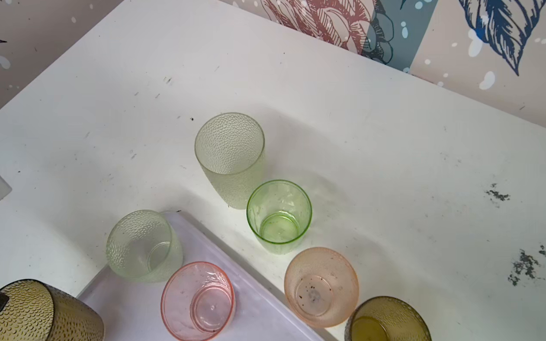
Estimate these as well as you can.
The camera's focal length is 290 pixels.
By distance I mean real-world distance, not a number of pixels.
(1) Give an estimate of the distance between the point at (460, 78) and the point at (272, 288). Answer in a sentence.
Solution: Between the point at (460, 78) and the point at (272, 288), the distance is 43.2cm.
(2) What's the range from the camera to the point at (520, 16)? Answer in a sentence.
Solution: The point at (520, 16) has a depth from the camera of 41.0cm.
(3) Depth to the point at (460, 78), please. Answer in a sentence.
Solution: The depth of the point at (460, 78) is 49.8cm.
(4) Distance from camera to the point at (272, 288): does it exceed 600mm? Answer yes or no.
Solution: no
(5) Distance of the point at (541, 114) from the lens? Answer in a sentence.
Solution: Along the camera's viewing axis, the point at (541, 114) is 46.8cm out.
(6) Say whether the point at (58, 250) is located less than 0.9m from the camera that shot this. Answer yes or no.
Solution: yes
